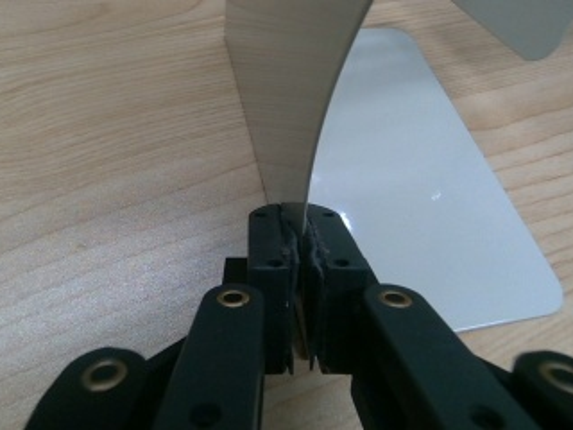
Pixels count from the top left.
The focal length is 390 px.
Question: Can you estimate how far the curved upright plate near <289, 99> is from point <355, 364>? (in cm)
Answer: 5.7 centimetres.

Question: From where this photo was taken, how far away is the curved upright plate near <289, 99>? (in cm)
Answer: 8.7 centimetres.

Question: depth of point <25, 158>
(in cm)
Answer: 11.6 centimetres.

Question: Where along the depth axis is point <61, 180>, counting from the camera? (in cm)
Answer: 11.5 centimetres.

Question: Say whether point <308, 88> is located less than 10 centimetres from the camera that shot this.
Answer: Yep.

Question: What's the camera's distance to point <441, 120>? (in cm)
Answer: 16.0 centimetres.

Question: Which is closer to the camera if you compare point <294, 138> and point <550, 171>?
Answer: Point <294, 138>.

